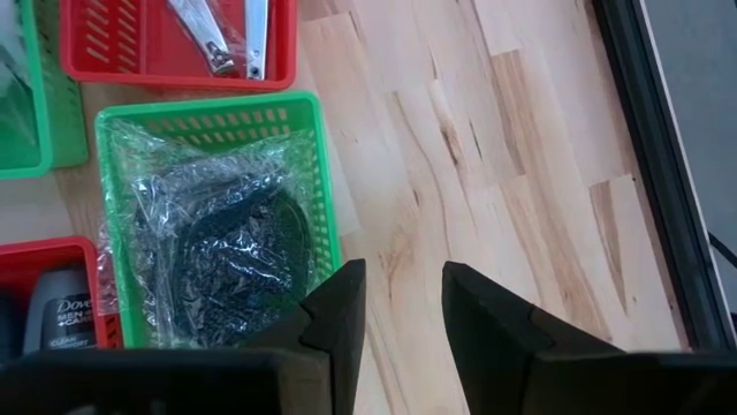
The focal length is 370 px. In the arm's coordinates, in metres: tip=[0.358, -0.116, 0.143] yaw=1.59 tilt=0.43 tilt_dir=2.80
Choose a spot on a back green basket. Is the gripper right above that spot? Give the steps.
Back green basket: at (27, 155)
Spot straight below the gripper: (349, 244)
Offset right in the image: about -0.200 m
Offset up in the image: about 0.056 m
Image right, in the arm's axes = (cos(yaw), sin(yaw)) = (cos(1.59), sin(1.59)) = (-0.019, 1.000)
Image up, in the arm's axes = (-sin(yaw), cos(yaw)) = (-1.000, -0.019)
Move = offset right * image right + offset up * image up = -0.200 * (-0.019, 1.000) + 0.056 * (-1.000, -0.019) = (-0.052, -0.201) m
Goal = tip + move = (0.358, -0.116) + (-0.052, -0.201) = (0.306, -0.317) m
Distance to move = sqrt((-0.052)^2 + (-0.201)^2) = 0.208 m
Lined up (within 0.02 m)? 0.208 >= 0.02, so no
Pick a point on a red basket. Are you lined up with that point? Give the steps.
Red basket: at (129, 45)
Spot straight below the gripper: (349, 244)
Offset right in the image: about -0.139 m
Offset up in the image: about 0.124 m
Image right, in the arm's axes = (cos(yaw), sin(yaw)) = (cos(1.59), sin(1.59)) = (-0.019, 1.000)
Image up, in the arm's axes = (-sin(yaw), cos(yaw)) = (-1.000, -0.019)
Move = offset right * image right + offset up * image up = -0.139 * (-0.019, 1.000) + 0.124 * (-1.000, -0.019) = (-0.121, -0.141) m
Goal = tip + move = (0.358, -0.116) + (-0.121, -0.141) = (0.237, -0.257) m
Distance to move = sqrt((-0.121)^2 + (-0.141)^2) = 0.186 m
Lined up (within 0.02 m)? 0.186 >= 0.02, so no
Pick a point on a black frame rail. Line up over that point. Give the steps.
Black frame rail: at (656, 127)
Spot straight below the gripper: (349, 244)
Offset right in the image: about 0.233 m
Offset up in the image: about 0.089 m
Image right, in the arm's axes = (cos(yaw), sin(yaw)) = (cos(1.59), sin(1.59)) = (-0.019, 1.000)
Image up, in the arm's axes = (-sin(yaw), cos(yaw)) = (-1.000, -0.019)
Move = offset right * image right + offset up * image up = 0.233 * (-0.019, 1.000) + 0.089 * (-1.000, -0.019) = (-0.093, 0.231) m
Goal = tip + move = (0.358, -0.116) + (-0.093, 0.231) = (0.265, 0.115) m
Distance to move = sqrt((-0.093)^2 + 0.231^2) = 0.249 m
Lined up before the move (within 0.02 m)? 0.249 >= 0.02, so no
